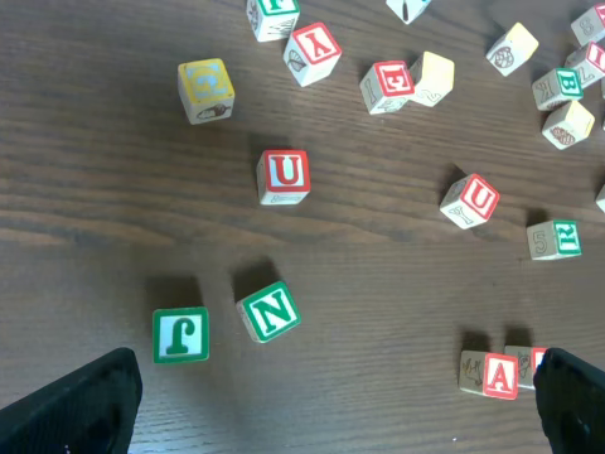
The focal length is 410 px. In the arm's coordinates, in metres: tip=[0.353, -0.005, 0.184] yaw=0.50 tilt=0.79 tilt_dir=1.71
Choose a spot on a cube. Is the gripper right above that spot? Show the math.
Cube: at (313, 52)
Spot straight below the gripper: (233, 351)
Error right in the image: about 0.038 m
Error up in the image: about 0.216 m
Image right, in the arm's axes = (cos(yaw), sin(yaw)) = (cos(0.50), sin(0.50)) = (0.878, 0.479)
Image up, in the arm's axes = (-sin(yaw), cos(yaw)) = (-0.479, 0.878)
Move = error right * image right + error up * image up = 0.038 * (0.878, 0.479) + 0.216 * (-0.479, 0.878) = (-0.070, 0.208) m
Goal = tip + move = (0.353, -0.005) + (-0.070, 0.208) = (0.283, 0.203) m
Length of the move = sqrt((-0.070)^2 + 0.208^2) = 0.219 m
Lined up (within 0.02 m)? 0.219 >= 0.02, so no
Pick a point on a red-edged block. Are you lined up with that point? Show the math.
Red-edged block: at (501, 376)
Spot straight below the gripper: (233, 351)
Error right in the image: about 0.189 m
Error up in the image: about -0.017 m
Image right, in the arm's axes = (cos(yaw), sin(yaw)) = (cos(0.50), sin(0.50)) = (0.878, 0.479)
Image up, in the arm's axes = (-sin(yaw), cos(yaw)) = (-0.479, 0.878)
Move = error right * image right + error up * image up = 0.189 * (0.878, 0.479) + (-0.017) * (-0.479, 0.878) = (0.174, 0.076) m
Goal = tip + move = (0.353, -0.005) + (0.174, 0.076) = (0.527, 0.071) m
Length of the move = sqrt(0.174^2 + 0.076^2) = 0.190 m
Lined up (within 0.02 m)? 0.190 >= 0.02, so no
